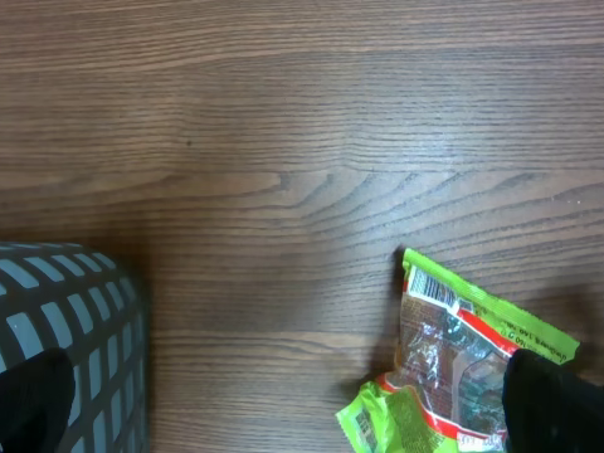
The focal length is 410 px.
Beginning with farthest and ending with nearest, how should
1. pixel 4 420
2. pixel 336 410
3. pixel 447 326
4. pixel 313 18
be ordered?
1. pixel 336 410
2. pixel 313 18
3. pixel 447 326
4. pixel 4 420

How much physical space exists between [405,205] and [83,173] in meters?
0.253

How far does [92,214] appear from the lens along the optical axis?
1.046 feet

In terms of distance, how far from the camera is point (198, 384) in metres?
0.327

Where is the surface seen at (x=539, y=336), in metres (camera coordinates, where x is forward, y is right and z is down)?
(0.305, 0.173, 0.081)

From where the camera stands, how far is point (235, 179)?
1.029ft

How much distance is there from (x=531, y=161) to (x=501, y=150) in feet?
0.077

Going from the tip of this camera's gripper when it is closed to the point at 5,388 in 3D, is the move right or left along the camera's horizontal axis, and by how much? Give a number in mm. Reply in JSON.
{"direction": "left", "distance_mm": 47}

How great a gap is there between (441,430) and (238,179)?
226 mm

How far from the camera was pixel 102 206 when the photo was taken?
1.044ft

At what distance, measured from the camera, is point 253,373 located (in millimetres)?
325

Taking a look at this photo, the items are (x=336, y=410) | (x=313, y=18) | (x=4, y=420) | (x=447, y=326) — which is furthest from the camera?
(x=336, y=410)

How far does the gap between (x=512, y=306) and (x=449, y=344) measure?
0.069 meters

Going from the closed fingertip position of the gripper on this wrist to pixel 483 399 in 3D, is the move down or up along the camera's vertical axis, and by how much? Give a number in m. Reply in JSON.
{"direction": "down", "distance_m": 0.080}

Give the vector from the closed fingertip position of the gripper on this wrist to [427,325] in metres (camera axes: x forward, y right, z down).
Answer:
(0.184, 0.089, 0.032)

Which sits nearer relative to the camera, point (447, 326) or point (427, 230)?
point (447, 326)

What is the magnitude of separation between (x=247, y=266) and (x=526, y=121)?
0.234m

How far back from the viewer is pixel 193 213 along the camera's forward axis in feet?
1.039

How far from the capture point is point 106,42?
0.308 metres

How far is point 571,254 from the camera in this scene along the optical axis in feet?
1.021

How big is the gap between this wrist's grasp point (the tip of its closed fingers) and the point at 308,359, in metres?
0.239

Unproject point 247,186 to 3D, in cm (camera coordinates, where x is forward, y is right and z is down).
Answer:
(31.4, -4.3, -3.0)

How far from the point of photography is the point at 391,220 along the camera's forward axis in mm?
313

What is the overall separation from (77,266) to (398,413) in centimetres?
23.0

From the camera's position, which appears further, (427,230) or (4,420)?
(427,230)

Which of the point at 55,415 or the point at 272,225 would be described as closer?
the point at 55,415

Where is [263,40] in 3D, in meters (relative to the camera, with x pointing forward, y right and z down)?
(0.305, -0.029, -0.139)
